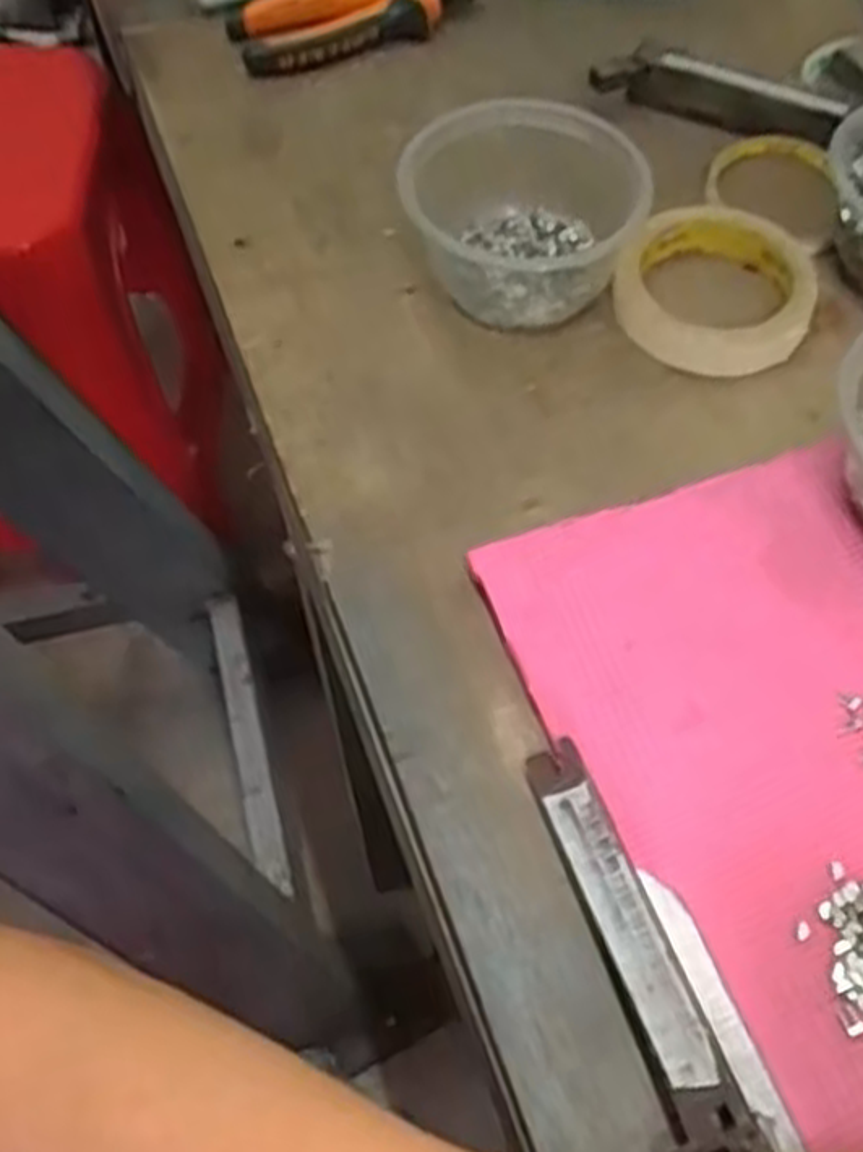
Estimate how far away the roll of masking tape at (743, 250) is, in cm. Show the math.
Opposite edges: (612, 291), (818, 291)
Physical span ≈ 10.3 cm
Span in the image = 818 − 612 = 206 px
Focal length ≈ 1170 px
Depth = focal length × physical span ÷ span in the image = 1170 × 10.3 ÷ 206 = 58.5 cm
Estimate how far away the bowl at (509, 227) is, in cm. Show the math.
Opposite edges: (396, 190), (654, 190)
Physical span ≈ 12.6 cm
Span in the image = 654 − 396 = 258 px
Depth = focal length × physical span ÷ span in the image = 1170 × 12.6 ÷ 258 = 57.1 cm
